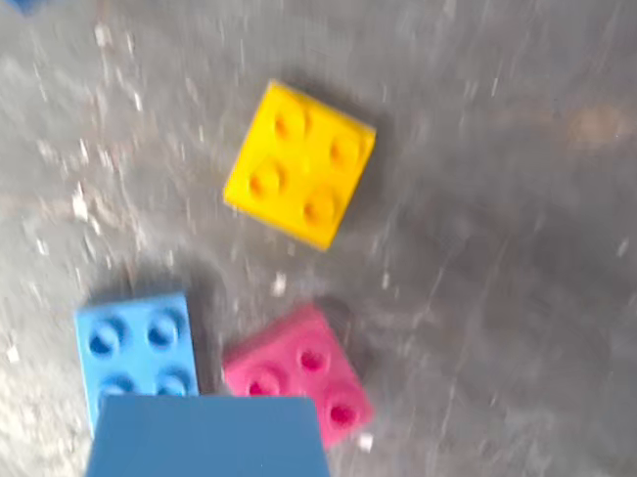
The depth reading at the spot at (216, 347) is 20.1 centimetres.
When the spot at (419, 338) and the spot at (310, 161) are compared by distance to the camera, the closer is the spot at (310, 161).
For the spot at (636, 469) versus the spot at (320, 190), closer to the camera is the spot at (320, 190).
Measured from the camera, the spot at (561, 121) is 21.3 centimetres away.
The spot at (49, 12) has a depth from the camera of 18.1 centimetres.
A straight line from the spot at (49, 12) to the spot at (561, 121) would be 15.5 centimetres long.
